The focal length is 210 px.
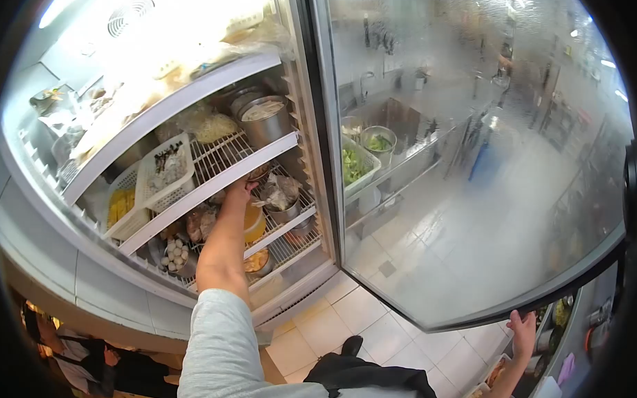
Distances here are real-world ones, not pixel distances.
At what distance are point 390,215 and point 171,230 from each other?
1.46m

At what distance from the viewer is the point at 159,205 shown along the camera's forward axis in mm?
355

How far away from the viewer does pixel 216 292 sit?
0.881ft

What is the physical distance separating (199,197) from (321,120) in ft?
1.00

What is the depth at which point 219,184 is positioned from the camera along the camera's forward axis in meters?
0.41

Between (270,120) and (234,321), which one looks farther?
(270,120)

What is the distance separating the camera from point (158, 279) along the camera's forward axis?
0.46 metres

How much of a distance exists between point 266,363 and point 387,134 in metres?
1.61

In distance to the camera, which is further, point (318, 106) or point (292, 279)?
point (292, 279)

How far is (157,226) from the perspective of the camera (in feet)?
1.22

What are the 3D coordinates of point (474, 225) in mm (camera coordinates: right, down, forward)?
(1536, 271, 1659)

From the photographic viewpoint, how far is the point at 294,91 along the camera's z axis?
426mm

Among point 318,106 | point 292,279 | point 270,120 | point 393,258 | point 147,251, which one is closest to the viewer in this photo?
point 318,106

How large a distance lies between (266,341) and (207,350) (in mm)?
1522

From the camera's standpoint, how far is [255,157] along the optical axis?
0.45 m

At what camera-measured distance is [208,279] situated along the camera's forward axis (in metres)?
0.30

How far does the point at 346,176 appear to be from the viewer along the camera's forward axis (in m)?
0.90

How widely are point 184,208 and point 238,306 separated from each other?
25.2 cm

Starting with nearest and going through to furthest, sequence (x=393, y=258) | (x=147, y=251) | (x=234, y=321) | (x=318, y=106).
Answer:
(x=234, y=321) → (x=318, y=106) → (x=147, y=251) → (x=393, y=258)

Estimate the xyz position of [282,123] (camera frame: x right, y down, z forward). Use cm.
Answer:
(-8.2, -17.2, 45.6)

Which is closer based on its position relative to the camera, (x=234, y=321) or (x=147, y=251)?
(x=234, y=321)

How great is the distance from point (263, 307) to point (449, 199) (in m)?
1.80

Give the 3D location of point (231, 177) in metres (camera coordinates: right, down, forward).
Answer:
(-0.183, -0.045, 0.423)
